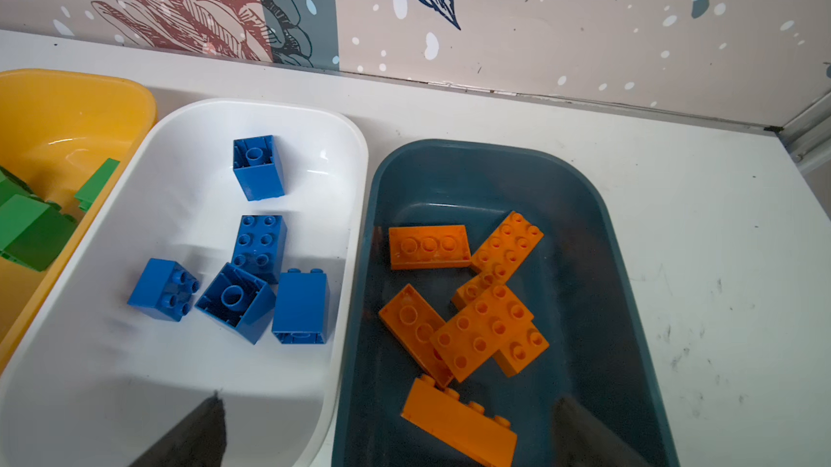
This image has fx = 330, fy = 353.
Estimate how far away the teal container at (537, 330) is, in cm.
18.5
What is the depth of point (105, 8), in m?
0.401
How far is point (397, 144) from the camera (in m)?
0.336
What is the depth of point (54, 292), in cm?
17.9
